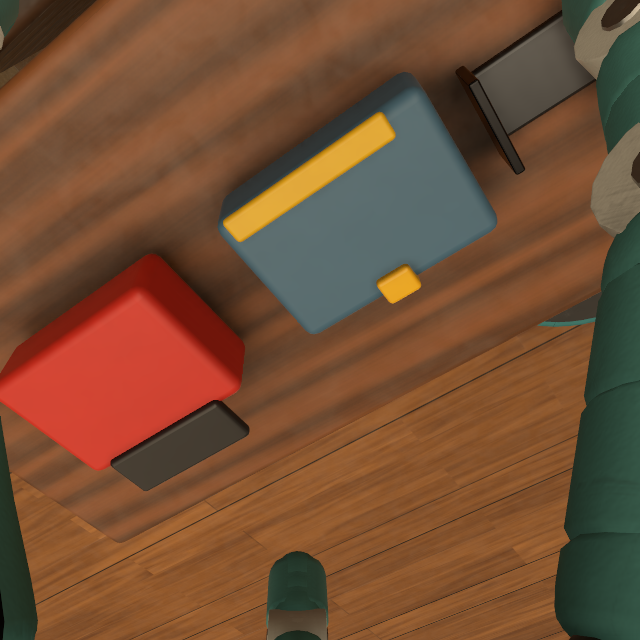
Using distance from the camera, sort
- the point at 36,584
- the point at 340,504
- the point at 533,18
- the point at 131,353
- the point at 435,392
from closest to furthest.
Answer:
the point at 533,18
the point at 131,353
the point at 435,392
the point at 340,504
the point at 36,584

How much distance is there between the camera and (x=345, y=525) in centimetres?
206.0

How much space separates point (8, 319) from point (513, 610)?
239.6 centimetres

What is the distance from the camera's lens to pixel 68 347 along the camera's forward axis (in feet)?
1.611

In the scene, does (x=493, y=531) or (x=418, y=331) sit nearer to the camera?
(x=418, y=331)

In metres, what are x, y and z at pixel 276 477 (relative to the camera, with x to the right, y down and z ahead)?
(-0.137, 0.495, 1.914)

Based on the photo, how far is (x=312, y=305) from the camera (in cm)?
49.4

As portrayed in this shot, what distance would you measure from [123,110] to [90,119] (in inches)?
1.07

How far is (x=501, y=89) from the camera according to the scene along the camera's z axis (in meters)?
0.459

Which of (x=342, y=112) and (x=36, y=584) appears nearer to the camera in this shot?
(x=342, y=112)

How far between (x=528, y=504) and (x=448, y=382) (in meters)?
0.634

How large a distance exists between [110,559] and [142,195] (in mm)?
1957

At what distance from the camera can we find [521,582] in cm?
228.7

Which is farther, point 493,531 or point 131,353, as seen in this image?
point 493,531

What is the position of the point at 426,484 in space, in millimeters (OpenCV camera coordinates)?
(342, 528, 1957)

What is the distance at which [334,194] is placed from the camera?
440 millimetres

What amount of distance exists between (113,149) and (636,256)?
1.589 feet

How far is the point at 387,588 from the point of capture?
2279mm

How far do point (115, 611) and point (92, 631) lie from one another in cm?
17.6

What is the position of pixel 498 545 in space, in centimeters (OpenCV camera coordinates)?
(63.1, 79.7, 215.3)

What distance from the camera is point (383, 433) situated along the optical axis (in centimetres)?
182.1

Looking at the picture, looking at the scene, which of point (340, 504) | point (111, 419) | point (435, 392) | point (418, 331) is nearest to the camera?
point (111, 419)

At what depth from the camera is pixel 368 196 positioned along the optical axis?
44.2cm
